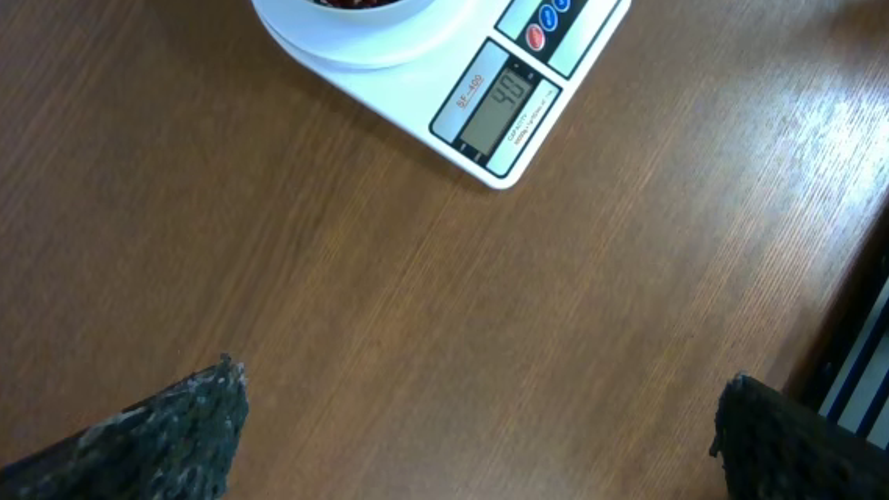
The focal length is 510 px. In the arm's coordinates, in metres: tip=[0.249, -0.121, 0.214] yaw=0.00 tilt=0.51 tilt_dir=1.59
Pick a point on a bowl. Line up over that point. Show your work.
Bowl: at (414, 2)
Spot straight below the gripper: (491, 293)
Offset right in the image ≈ -0.040 m
Offset up in the image ≈ 0.152 m
Image right, in the arm's axes = (cos(yaw), sin(yaw)) = (cos(0.00), sin(0.00)) = (1.000, 0.000)
Image up, in the arm's axes = (-sin(yaw), cos(yaw)) = (0.000, 1.000)
Move = offset right × image right + offset up × image up = -0.040 × (1.000, 0.000) + 0.152 × (0.000, 1.000) = (-0.040, 0.152) m
Target = tip + move = (0.249, -0.121) + (-0.040, 0.152) = (0.209, 0.031) m
Length of the move = √((-0.040)² + 0.152²) = 0.157 m
Lined up to begin with (within 0.02 m)? 0.157 ≥ 0.02, so no
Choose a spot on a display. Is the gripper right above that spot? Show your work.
Display: at (511, 88)
Spot straight below the gripper: (491, 293)
Offset right in the image ≈ 0.011 m
Offset up in the image ≈ 0.126 m
Image right, in the arm's axes = (cos(yaw), sin(yaw)) = (cos(0.00), sin(0.00)) = (1.000, 0.000)
Image up, in the arm's axes = (-sin(yaw), cos(yaw)) = (0.000, 1.000)
Move = offset right × image right + offset up × image up = 0.011 × (1.000, 0.000) + 0.126 × (0.000, 1.000) = (0.011, 0.126) m
Target = tip + move = (0.249, -0.121) + (0.011, 0.126) = (0.260, 0.005) m
Length of the move = √(0.011² + 0.126²) = 0.126 m
Lined up (within 0.02 m)? 0.126 ≥ 0.02, so no
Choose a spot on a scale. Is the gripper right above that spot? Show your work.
Scale: at (469, 71)
Spot straight below the gripper: (491, 293)
Offset right in the image ≈ -0.015 m
Offset up in the image ≈ 0.134 m
Image right, in the arm's axes = (cos(yaw), sin(yaw)) = (cos(0.00), sin(0.00)) = (1.000, 0.000)
Image up, in the arm's axes = (-sin(yaw), cos(yaw)) = (0.000, 1.000)
Move = offset right × image right + offset up × image up = -0.015 × (1.000, 0.000) + 0.134 × (0.000, 1.000) = (-0.015, 0.134) m
Target = tip + move = (0.249, -0.121) + (-0.015, 0.134) = (0.234, 0.013) m
Length of the move = √((-0.015)² + 0.134²) = 0.135 m
Lined up (within 0.02 m)? 0.135 ≥ 0.02, so no
